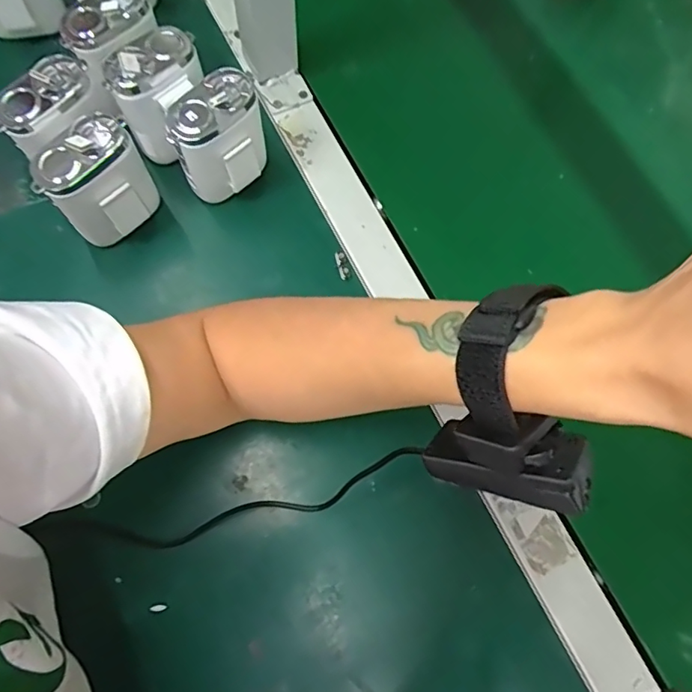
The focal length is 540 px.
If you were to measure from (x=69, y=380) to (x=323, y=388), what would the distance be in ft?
0.387

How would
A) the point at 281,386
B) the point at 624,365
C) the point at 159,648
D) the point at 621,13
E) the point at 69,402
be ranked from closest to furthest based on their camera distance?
the point at 624,365 → the point at 69,402 → the point at 281,386 → the point at 159,648 → the point at 621,13

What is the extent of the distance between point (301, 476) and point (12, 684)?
20.1 cm

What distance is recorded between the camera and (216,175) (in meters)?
0.404

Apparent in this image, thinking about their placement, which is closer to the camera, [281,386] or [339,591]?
[281,386]

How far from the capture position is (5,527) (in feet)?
0.730

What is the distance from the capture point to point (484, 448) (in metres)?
0.228

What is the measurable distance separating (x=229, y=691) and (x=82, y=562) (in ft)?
0.414

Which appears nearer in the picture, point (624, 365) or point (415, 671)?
point (624, 365)

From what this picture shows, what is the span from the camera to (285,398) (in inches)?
11.79

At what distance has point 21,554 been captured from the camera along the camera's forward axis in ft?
0.800

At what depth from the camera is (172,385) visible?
0.292m

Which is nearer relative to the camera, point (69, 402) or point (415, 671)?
point (69, 402)

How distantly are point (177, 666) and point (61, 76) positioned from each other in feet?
1.340

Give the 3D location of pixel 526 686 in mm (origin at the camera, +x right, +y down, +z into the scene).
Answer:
(117, 222, 349)

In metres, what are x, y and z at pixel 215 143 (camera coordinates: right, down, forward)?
(-0.091, -0.141, 0.372)

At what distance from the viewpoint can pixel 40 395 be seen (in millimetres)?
217

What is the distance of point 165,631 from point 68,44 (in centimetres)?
41.2

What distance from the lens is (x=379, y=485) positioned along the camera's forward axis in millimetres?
380

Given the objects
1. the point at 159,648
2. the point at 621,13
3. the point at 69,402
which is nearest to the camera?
the point at 69,402

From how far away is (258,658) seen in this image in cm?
34.8

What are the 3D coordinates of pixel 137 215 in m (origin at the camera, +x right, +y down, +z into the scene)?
(-0.158, -0.099, 0.407)

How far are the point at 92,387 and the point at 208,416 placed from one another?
0.085 meters
